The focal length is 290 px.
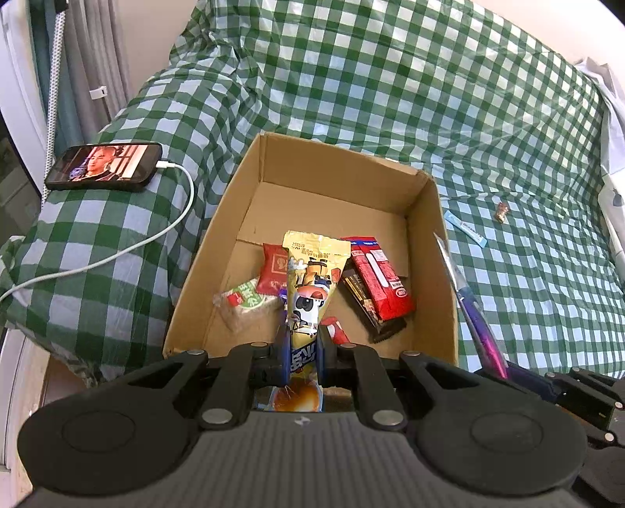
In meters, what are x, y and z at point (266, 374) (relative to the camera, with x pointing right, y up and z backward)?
(-0.013, -0.039, -0.094)

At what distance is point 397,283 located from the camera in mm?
386

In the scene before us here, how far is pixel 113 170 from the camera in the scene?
0.274 m

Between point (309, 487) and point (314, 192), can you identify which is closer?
point (309, 487)

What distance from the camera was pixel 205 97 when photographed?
0.433 m

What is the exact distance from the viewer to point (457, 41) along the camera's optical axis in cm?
46.4

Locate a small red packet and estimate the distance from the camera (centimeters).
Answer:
(275, 268), 35.2 centimeters

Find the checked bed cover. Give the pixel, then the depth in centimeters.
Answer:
(390,78), 55.6 centimeters

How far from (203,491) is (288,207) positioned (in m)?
0.445

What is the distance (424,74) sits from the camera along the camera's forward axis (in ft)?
1.750

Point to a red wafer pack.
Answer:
(380,278)

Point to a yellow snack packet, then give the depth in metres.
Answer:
(308, 281), 0.148 metres

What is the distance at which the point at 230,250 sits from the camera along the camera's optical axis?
39.6cm

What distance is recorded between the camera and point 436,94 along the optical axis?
56.1 centimetres

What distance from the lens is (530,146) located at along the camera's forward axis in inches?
23.56

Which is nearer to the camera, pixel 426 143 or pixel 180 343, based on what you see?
pixel 180 343

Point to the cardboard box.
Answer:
(443, 274)

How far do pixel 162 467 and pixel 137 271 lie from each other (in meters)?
0.274

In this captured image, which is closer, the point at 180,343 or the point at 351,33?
the point at 180,343

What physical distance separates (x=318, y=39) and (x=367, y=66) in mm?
126

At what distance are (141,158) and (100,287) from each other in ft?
0.530

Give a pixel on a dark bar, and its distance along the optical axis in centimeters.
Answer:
[366, 309], 36.1 centimeters

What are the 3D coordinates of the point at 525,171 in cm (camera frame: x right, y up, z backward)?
(65.3, 26.5, -64.1)
